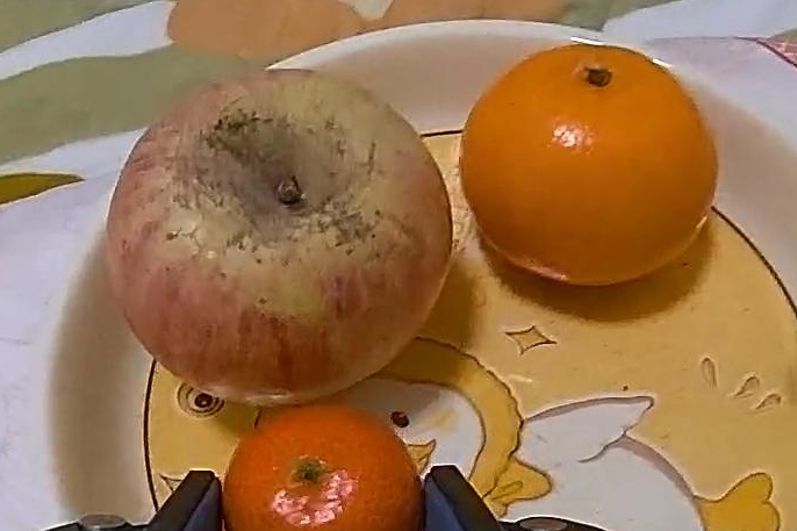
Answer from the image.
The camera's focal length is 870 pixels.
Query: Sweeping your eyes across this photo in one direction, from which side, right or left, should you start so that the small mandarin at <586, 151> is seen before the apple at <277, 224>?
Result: right
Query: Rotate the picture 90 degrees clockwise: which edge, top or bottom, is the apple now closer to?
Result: top
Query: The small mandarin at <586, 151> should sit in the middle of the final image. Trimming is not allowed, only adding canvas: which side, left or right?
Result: right
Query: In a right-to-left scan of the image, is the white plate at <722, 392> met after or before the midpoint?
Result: before
